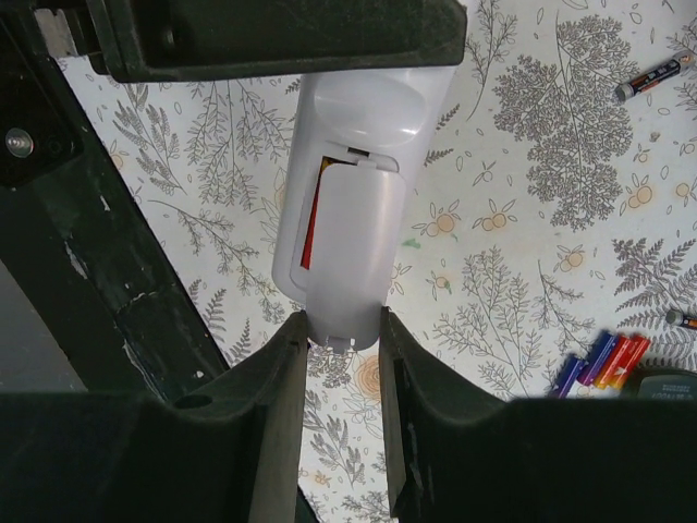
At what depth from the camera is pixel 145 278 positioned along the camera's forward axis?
0.327 meters

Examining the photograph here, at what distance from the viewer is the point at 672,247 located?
29.1cm

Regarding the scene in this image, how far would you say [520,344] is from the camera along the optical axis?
31.7 cm

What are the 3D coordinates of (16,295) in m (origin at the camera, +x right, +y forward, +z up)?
(-0.264, 0.337, -0.024)

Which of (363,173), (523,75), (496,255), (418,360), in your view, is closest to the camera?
(418,360)

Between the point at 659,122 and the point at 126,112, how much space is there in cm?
35.3

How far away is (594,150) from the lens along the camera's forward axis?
0.278m

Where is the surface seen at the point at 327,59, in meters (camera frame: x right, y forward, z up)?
(-0.005, 0.107, 0.052)

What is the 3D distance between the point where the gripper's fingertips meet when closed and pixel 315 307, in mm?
12

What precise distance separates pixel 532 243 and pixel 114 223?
0.995ft

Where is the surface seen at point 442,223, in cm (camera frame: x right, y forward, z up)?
(6.5, 29.8, 2.9)

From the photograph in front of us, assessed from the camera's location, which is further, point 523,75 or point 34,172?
point 34,172

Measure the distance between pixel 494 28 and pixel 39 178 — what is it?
0.332 metres

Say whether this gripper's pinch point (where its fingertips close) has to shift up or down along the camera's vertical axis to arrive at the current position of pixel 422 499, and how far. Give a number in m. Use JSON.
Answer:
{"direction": "down", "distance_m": 0.018}

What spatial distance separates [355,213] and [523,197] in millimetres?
191

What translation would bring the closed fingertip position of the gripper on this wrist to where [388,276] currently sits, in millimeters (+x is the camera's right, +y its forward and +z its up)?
(15, 1, 16)

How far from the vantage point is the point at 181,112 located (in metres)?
0.290

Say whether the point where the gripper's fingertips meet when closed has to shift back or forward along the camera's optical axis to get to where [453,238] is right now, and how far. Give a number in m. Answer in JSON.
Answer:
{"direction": "forward", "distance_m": 0.150}

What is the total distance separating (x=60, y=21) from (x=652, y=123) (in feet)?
1.037

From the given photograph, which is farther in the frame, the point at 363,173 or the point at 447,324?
the point at 447,324

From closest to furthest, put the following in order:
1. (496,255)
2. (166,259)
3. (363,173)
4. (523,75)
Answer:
(363,173)
(523,75)
(496,255)
(166,259)

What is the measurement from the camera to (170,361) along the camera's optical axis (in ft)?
1.127

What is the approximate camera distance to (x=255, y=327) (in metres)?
0.329

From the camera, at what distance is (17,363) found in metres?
0.354

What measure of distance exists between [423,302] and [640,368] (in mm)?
163

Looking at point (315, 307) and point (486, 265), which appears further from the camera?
point (486, 265)

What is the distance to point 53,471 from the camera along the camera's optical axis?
31mm
